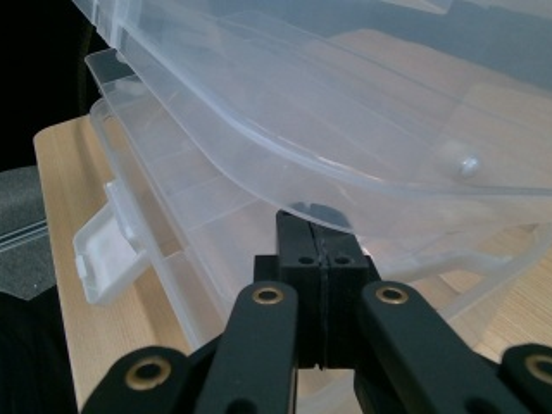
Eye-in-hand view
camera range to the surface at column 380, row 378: 2.6 inches
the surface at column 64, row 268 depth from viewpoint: 13.0 inches
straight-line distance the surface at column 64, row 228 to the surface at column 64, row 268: 2.2 inches
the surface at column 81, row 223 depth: 14.7 inches
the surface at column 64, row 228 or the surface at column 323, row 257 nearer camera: the surface at column 323, row 257
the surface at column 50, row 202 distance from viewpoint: 15.8 inches
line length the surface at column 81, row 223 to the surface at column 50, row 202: 2.4 inches
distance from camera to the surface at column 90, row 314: 11.5 inches
